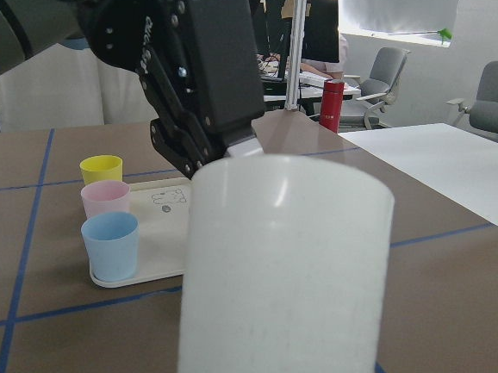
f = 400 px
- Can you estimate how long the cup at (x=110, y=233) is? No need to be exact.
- Roughly 10 cm at its longest.
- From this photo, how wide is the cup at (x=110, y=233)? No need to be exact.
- I'd say 7 cm.
